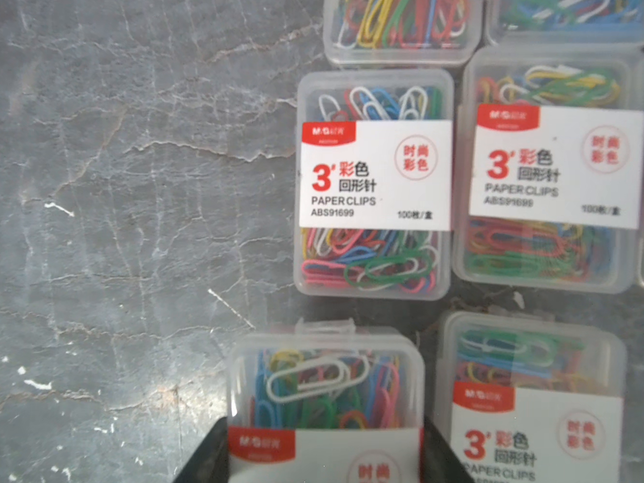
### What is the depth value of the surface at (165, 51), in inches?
5.5 inches from the camera.

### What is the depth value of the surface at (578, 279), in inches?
3.8 inches from the camera.

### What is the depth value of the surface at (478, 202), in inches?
3.9 inches from the camera.

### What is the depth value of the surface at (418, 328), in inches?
4.9 inches from the camera.

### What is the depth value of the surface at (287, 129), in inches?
5.3 inches from the camera.

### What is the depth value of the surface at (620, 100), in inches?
3.8 inches from the camera.

